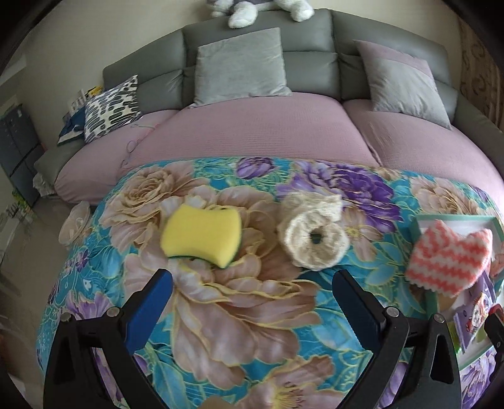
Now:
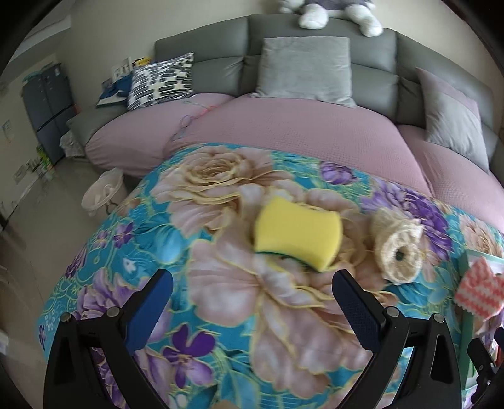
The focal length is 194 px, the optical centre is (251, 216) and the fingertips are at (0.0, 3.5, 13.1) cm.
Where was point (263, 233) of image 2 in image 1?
[167, 241]
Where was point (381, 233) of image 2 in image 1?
[285, 219]
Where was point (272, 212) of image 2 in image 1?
[176, 221]
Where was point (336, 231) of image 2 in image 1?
[234, 226]
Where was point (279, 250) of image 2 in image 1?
[185, 253]
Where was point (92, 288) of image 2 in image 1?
[65, 308]
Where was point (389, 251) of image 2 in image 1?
[297, 237]
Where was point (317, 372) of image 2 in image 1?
[231, 364]
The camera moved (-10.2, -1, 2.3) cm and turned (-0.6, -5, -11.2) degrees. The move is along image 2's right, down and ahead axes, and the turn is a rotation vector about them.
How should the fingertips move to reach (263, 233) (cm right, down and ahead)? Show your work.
In image 1: (167, 241)
Lens distortion: too large to triangulate
Estimated depth ≈ 21.0 cm
Right of the camera = (x - centre x) * depth / focal length = (263 - 251) * 21.0 / 194 = 1.3 cm
Down from the camera = (y - centre y) * depth / focal length = (233 - 216) * 21.0 / 194 = 1.8 cm
From the fingertips = (right, down, depth) - fingertips = (1.3, 1.8, 21.0) - (0.0, 3.5, 13.1) = (1.3, -1.7, 7.9) cm
Would the fingertips close on that exact spot? no
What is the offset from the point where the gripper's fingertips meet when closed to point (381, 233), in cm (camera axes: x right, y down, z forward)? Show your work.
In image 1: (285, 219)
Lens distortion: too large to triangulate
Estimated depth ≈ 19.6 cm
Right of the camera ≈ 15.9 cm
Down from the camera ≈ 2.1 cm
From the fingertips = (right, down, depth) - fingertips = (15.9, 2.1, 19.6) - (0.0, 3.5, 13.1) = (15.9, -1.4, 6.5) cm
Would the fingertips close on that exact spot? no
